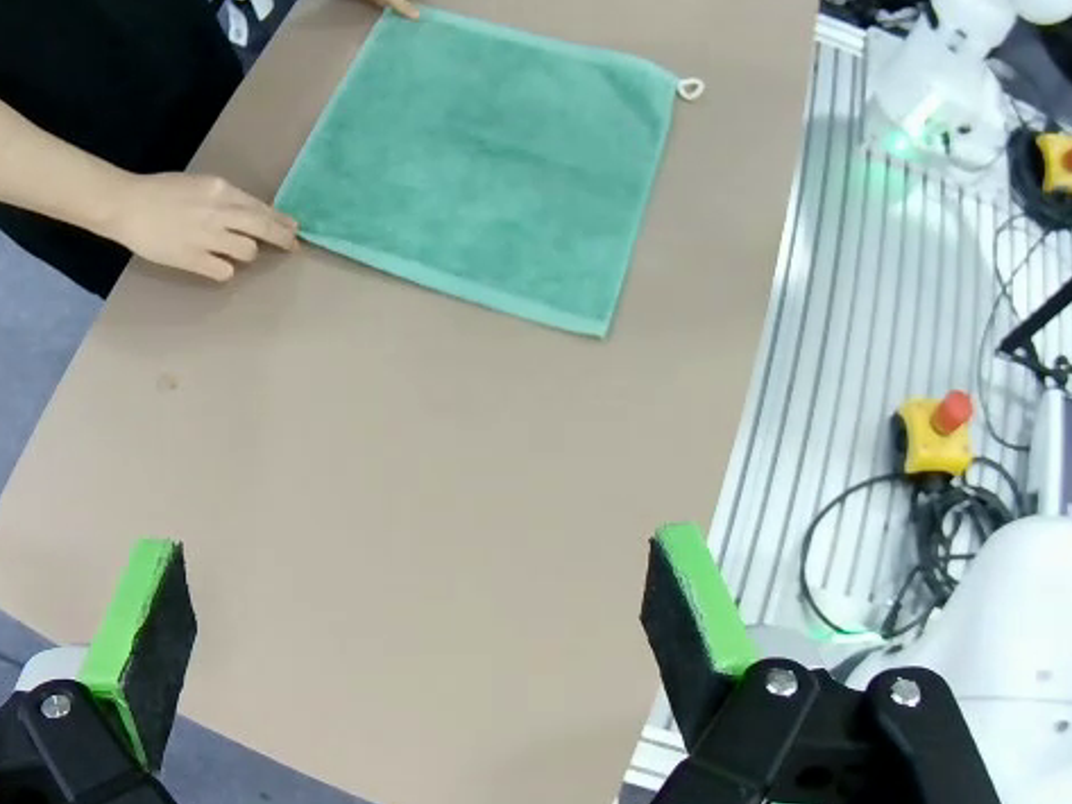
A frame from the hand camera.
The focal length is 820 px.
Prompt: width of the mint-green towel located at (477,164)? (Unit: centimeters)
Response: 34.3

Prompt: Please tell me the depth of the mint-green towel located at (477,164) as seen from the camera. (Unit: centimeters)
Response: 81.3

